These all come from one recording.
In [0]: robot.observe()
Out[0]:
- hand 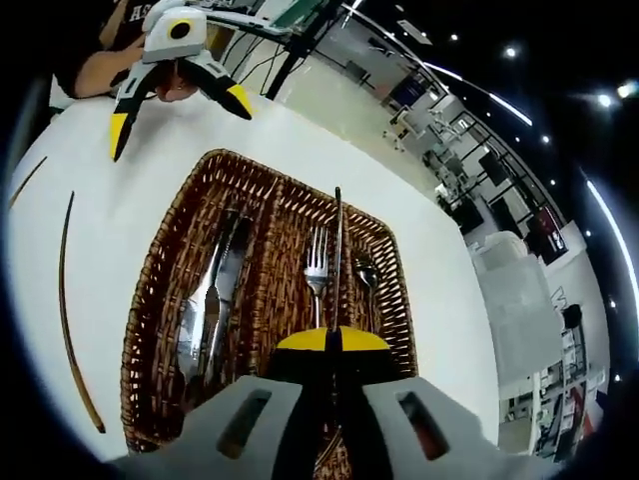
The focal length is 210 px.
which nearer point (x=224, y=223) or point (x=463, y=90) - Point (x=224, y=223)
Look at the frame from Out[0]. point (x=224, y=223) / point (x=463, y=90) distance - 655.9 cm
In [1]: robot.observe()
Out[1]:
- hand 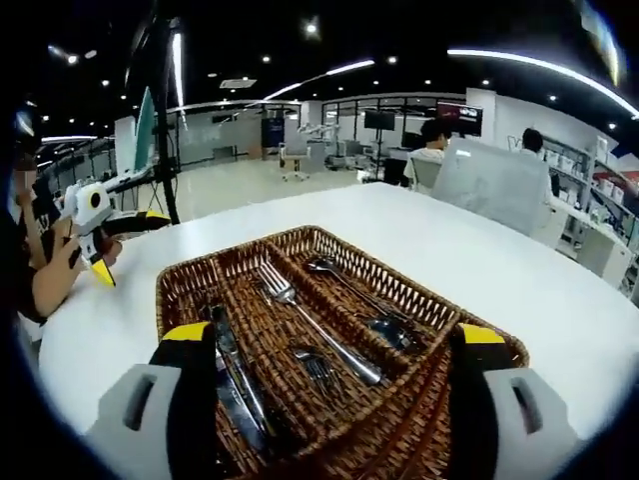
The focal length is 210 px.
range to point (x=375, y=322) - 21.1 cm
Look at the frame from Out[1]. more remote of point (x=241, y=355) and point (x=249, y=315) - Point (x=249, y=315)
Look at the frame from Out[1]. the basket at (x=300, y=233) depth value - 32.8 cm
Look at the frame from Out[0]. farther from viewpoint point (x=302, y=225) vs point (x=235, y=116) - Point (x=235, y=116)
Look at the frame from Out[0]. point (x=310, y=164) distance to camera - 35.1 cm
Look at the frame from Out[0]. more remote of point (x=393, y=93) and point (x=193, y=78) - Point (x=393, y=93)
